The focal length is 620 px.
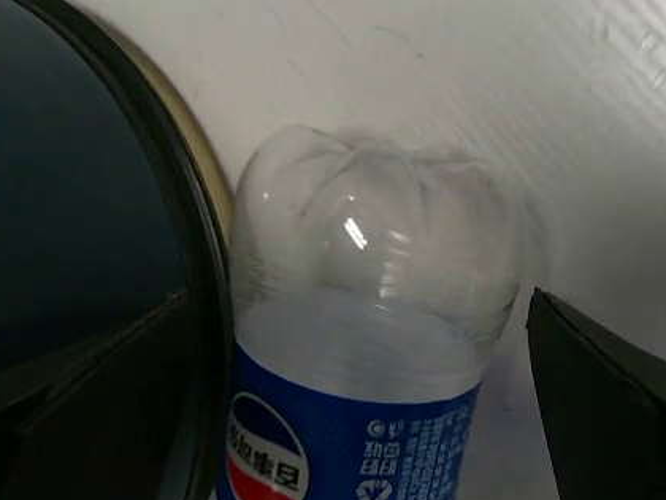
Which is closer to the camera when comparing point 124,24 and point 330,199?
point 330,199

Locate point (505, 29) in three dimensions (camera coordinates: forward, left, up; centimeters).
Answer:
(14.9, -4.3, 5.5)

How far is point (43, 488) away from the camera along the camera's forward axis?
0.293 ft

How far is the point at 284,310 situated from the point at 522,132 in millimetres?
73

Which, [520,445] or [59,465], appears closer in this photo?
[59,465]

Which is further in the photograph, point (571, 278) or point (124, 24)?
point (124, 24)

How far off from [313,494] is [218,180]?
0.101m

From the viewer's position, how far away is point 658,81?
0.134 m

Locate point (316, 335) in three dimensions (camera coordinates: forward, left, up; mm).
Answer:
(127, 3, -17)

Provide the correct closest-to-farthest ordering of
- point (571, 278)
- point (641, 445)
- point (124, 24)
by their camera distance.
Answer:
point (641, 445) < point (571, 278) < point (124, 24)

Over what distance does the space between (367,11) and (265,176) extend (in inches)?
2.05

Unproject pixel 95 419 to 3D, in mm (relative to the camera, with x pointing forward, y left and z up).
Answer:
(103, 38, -27)

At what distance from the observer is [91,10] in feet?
0.693

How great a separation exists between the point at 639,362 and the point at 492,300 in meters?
0.045

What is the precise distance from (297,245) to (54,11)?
0.119m

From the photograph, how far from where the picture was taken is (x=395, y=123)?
166 mm

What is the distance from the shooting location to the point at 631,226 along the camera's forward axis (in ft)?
0.464

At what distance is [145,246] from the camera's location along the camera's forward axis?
0.542ft

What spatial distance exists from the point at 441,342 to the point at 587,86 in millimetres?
70

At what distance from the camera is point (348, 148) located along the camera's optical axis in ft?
0.565

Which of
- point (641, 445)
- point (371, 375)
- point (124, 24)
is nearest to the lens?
point (641, 445)

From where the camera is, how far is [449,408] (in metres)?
0.128

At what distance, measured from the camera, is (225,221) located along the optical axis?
18.9cm
